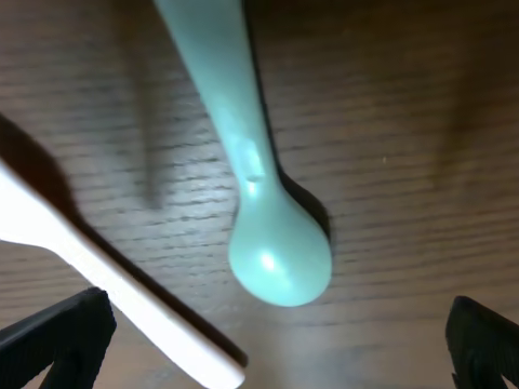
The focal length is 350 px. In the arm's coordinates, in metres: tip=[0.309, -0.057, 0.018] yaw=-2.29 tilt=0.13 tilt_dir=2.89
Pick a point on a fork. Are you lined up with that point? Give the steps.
Fork: pixel (72, 249)
Spot straight below the gripper: (270, 265)
Offset right in the image ≈ -0.065 m
Offset up in the image ≈ 0.003 m
Image right, in the arm's axes = (cos(yaw), sin(yaw)) = (cos(-2.29), sin(-2.29)) = (-0.659, -0.752)
Image up, in the arm's axes = (-sin(yaw), cos(yaw)) = (0.752, -0.659)
Move = offset right · image right + offset up · image up = -0.065 · (-0.659, -0.752) + 0.003 · (0.752, -0.659) = (0.045, 0.047) m
Goal = tip + move = (0.309, -0.057) + (0.045, 0.047) = (0.354, -0.010) m
Length of the move = √(0.045² + 0.047²) = 0.065 m
Lined up (within 0.02 m)? 0.065 ≥ 0.02, so no
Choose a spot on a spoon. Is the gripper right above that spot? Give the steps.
Spoon: pixel (255, 185)
Spot straight below the gripper: (270, 265)
Offset right in the image ≈ -0.004 m
Offset up in the image ≈ 0.027 m
Image right, in the arm's axes = (cos(yaw), sin(yaw)) = (cos(-2.29), sin(-2.29)) = (-0.659, -0.752)
Image up, in the arm's axes = (-sin(yaw), cos(yaw)) = (0.752, -0.659)
Move = offset right · image right + offset up · image up = -0.004 · (-0.659, -0.752) + 0.027 · (0.752, -0.659) = (0.023, -0.015) m
Goal = tip + move = (0.309, -0.057) + (0.023, -0.015) = (0.332, -0.072) m
Length of the move = √(0.023² + (-0.015)²) = 0.027 m
Lined up (within 0.02 m)? 0.027 ≥ 0.02, so no
